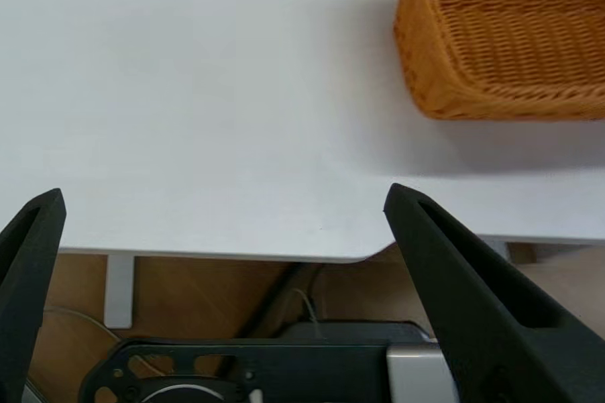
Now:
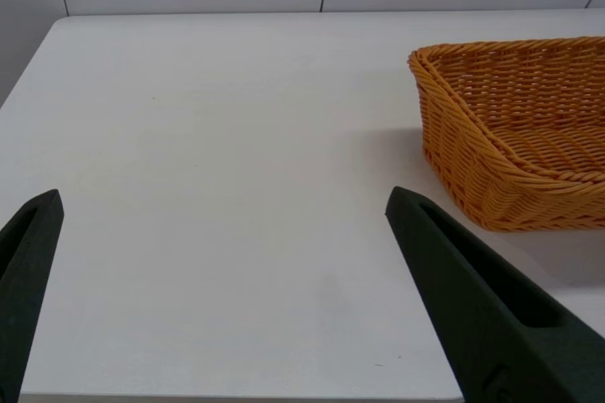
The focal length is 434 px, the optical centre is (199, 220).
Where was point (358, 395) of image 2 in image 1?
[290, 253]
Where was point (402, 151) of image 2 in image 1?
[370, 25]
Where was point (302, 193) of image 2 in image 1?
[271, 67]
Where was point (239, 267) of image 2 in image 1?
[206, 141]
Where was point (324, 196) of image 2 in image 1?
[290, 72]
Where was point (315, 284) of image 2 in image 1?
[270, 161]
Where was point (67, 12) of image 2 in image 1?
out of view
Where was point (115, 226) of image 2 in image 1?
[91, 93]
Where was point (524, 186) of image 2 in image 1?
[457, 96]
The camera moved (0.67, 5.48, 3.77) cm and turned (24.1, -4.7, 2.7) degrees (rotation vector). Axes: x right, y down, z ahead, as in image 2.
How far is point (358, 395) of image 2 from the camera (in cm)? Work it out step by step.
Match in image 1: (290, 253)
Lens distortion: small
Without the rotation = (290, 253) rotated by (-24.1, 4.7, -2.7) degrees = (350, 452)
Disparity in y = 452 − 395 = 57 px
Pixels from centre = 452 − 220 = 232 px
Depth = (focal length × move down − pixels from centre × move ahead) ÷ disparity = (434 × 5.48 − 232 × 3.77) ÷ 57 = (2378.32 − 874.64) ÷ 57 = 1503.68 ÷ 57 = 26.4 cm
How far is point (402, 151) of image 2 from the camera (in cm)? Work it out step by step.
Match in image 1: (370, 25)
Lens distortion: small
Without the rotation = (370, 25) rotated by (-24.1, 4.7, -2.7) degrees = (390, 208)
Disparity in y = 208 − 151 = 57 px
Pixels from centre = 208 − 220 = -12 px
Depth = (focal length × move down − pixels from centre × move ahead) ÷ disparity = (434 × 5.48 − (-12) × 3.77) ÷ 57 = (2378.32 − (-45.24)) ÷ 57 = 2423.56 ÷ 57 = 42.5 cm
